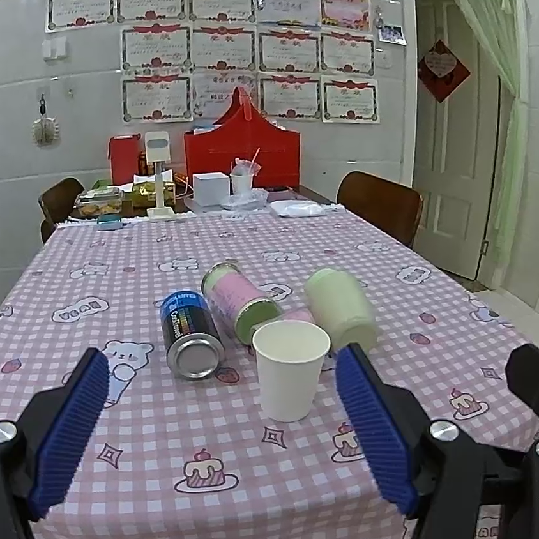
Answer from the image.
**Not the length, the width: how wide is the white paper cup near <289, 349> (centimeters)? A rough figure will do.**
6

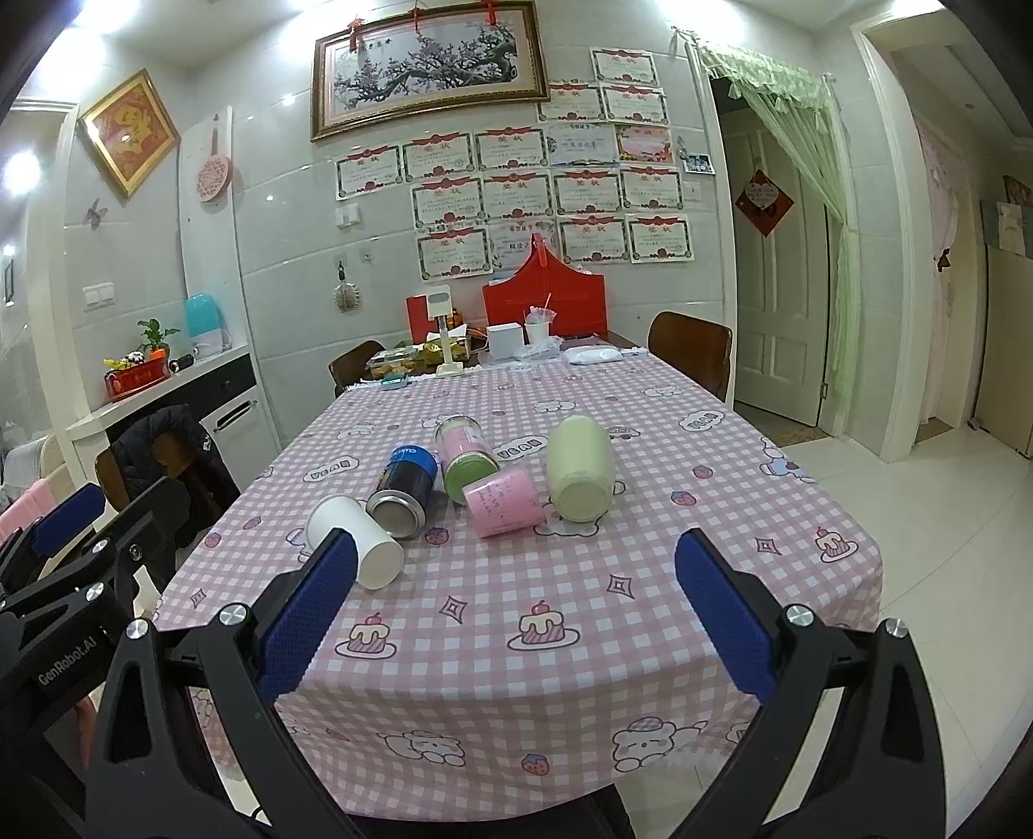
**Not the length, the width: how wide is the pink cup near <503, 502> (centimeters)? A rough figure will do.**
7

